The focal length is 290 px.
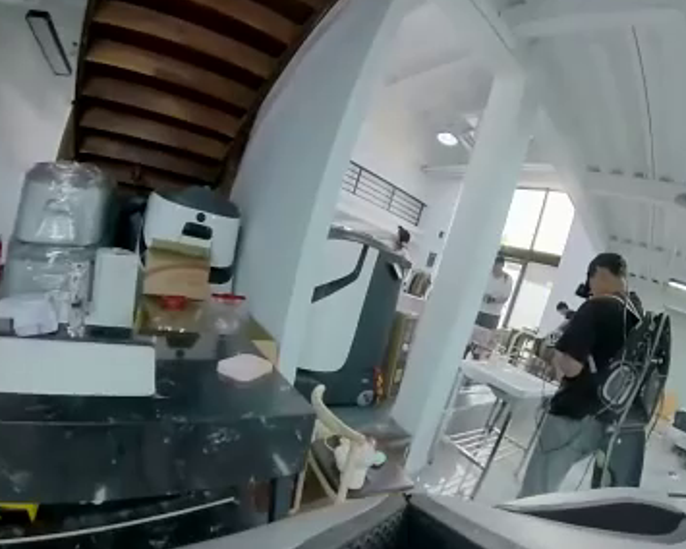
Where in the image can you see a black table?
[37, 414]

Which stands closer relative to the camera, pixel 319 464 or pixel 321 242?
pixel 319 464

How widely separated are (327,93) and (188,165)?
68.32 inches

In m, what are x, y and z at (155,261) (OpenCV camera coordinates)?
(-0.935, -0.100, 1.425)

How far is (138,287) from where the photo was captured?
1.408 meters

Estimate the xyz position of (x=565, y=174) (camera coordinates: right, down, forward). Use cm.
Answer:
(210.4, -112.5, 242.9)

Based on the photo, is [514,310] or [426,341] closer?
[426,341]

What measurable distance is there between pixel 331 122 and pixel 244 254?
1.057 m

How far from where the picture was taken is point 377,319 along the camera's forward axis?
1870 millimetres

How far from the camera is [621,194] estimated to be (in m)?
2.183

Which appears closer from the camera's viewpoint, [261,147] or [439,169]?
[261,147]

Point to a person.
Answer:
(590,374)

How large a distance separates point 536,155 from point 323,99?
208.75 inches

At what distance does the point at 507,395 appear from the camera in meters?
1.567

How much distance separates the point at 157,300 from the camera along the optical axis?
1.435 metres

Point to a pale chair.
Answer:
[337,441]

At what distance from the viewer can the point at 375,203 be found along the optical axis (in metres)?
7.707

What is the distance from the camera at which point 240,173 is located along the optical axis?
2.817 meters

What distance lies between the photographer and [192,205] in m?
1.695

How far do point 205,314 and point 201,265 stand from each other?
9.94 inches
